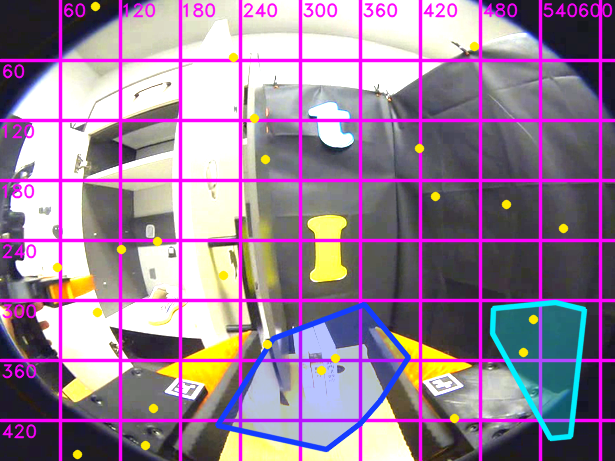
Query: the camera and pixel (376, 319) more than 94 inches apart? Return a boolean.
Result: False
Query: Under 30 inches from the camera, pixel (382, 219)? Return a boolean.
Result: False
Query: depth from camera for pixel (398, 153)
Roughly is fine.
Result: 40 inches
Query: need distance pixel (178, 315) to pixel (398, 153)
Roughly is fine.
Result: 47 inches
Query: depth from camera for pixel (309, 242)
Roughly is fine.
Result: 38 inches
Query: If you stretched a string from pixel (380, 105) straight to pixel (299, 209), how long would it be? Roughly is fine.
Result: 32 inches
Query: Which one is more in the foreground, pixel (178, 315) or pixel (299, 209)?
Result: Pixel (178, 315)
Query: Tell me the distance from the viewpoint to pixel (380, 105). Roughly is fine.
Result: 40 inches
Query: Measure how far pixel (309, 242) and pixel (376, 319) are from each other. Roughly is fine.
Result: 23 inches
